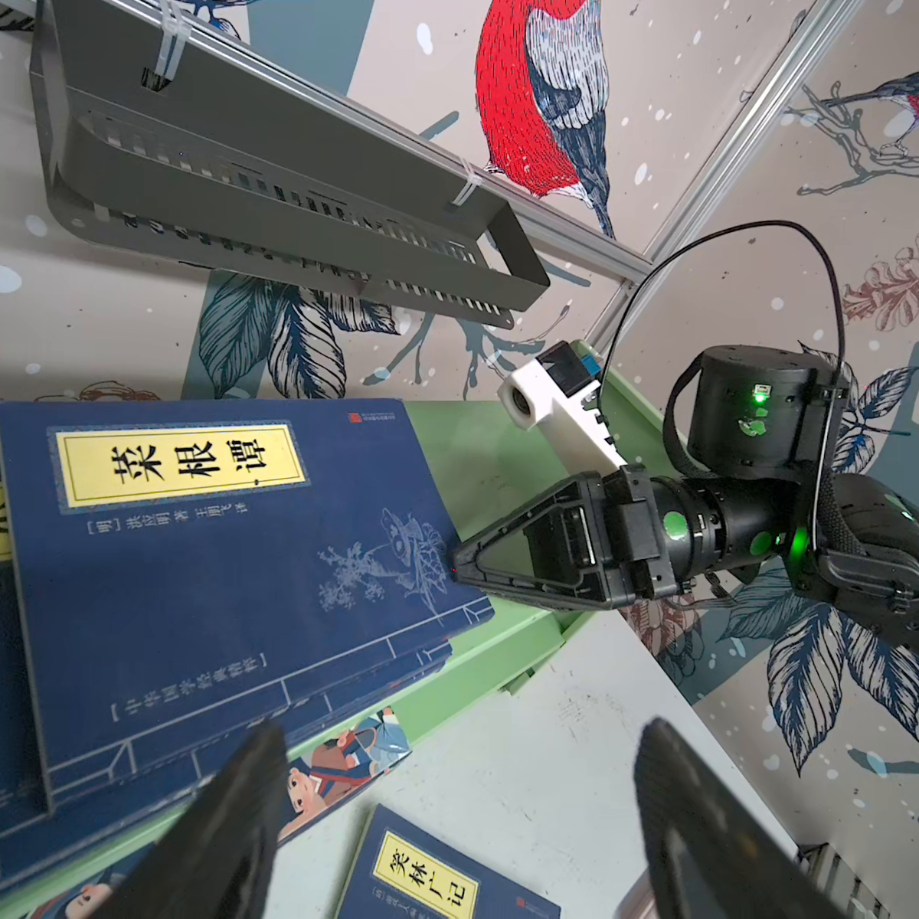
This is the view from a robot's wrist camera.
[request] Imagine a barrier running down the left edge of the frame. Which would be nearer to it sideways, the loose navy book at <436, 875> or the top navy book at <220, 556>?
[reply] the top navy book
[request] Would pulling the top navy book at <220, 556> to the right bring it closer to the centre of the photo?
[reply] yes
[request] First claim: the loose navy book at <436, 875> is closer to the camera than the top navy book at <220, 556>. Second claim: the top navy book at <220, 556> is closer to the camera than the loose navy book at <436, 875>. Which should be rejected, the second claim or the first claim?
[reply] the first claim
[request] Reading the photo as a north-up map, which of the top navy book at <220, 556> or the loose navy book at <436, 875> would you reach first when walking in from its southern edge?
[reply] the loose navy book
